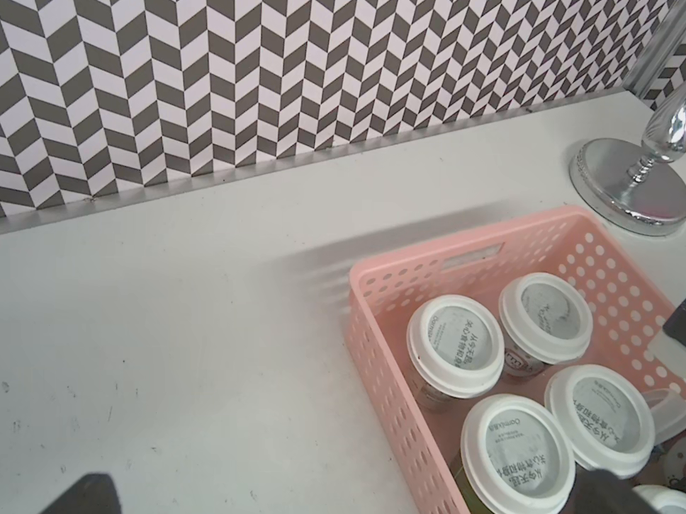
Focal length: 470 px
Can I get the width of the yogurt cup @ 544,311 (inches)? 2.8 in.
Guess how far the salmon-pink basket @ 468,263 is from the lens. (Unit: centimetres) 43.7 cm.
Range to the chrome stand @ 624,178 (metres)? 0.604 m.
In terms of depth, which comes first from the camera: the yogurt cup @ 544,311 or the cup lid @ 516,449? The cup lid.
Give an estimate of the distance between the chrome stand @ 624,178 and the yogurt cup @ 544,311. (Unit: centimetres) 32.3 cm.
